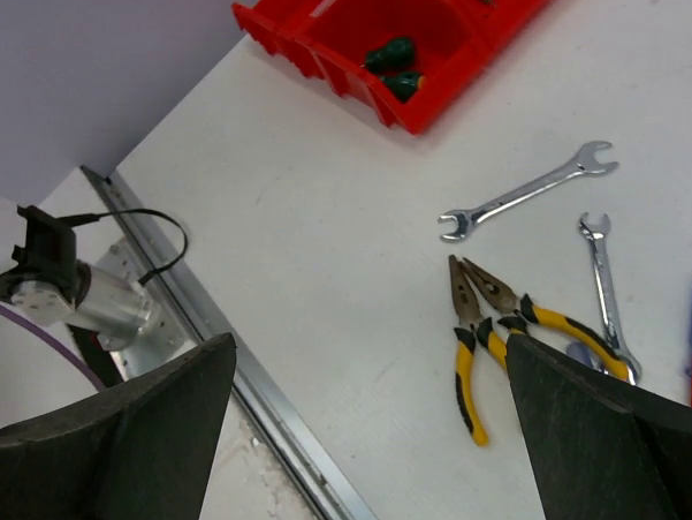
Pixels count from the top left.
Would the yellow-black pliers at column 485, row 340 survive a crop that discards the left half of the image?
yes
Splitting the image with a vertical line between the metal rail at column 267, row 406 and the yellow-black pliers at column 485, row 340, is the yellow-black pliers at column 485, row 340 in the right or left part?
right
Of the gripper's left or right sides in the wrist camera view, which one lacks the metal rail at column 267, row 406?
right
